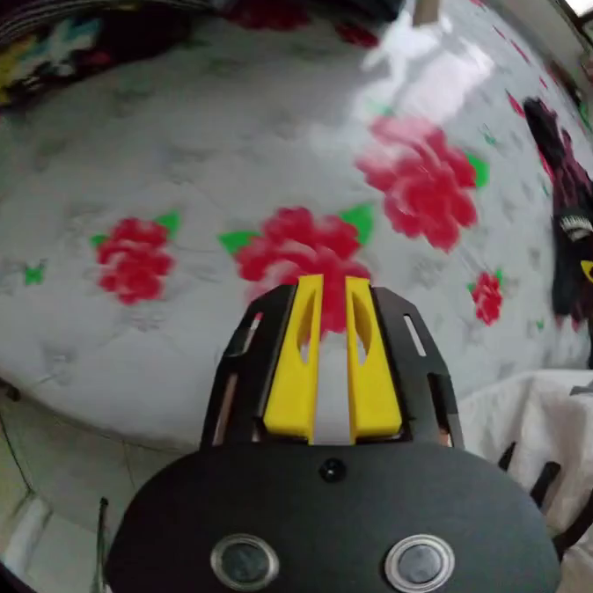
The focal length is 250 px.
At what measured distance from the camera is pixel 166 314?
9.58 inches

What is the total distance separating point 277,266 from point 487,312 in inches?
13.92

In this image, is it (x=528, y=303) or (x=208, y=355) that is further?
(x=528, y=303)

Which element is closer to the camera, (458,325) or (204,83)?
(204,83)

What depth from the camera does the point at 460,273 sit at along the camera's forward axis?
321 millimetres

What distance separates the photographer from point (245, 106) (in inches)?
10.14

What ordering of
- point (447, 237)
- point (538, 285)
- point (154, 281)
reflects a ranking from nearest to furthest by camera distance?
point (154, 281)
point (447, 237)
point (538, 285)

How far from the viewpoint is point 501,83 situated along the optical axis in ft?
1.273

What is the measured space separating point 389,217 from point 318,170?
110 millimetres

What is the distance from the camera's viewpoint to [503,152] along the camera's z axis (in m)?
0.361

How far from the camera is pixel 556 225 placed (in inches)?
16.06

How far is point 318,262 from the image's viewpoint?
27.8 cm

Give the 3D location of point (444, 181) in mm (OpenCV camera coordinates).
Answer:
(230, -181, 316)

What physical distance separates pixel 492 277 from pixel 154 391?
1.700ft

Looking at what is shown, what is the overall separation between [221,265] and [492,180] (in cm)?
49.9

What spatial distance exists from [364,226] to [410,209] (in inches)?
3.16

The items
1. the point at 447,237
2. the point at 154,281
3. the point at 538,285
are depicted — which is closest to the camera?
the point at 154,281

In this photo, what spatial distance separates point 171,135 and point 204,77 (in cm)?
10.3

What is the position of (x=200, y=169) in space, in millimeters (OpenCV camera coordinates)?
(-114, -140, 250)

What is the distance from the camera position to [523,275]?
1.200ft

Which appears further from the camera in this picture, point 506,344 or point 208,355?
point 506,344

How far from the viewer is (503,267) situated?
0.347m

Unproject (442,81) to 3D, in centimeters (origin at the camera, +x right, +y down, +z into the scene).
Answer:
(28.6, -44.8, 32.9)
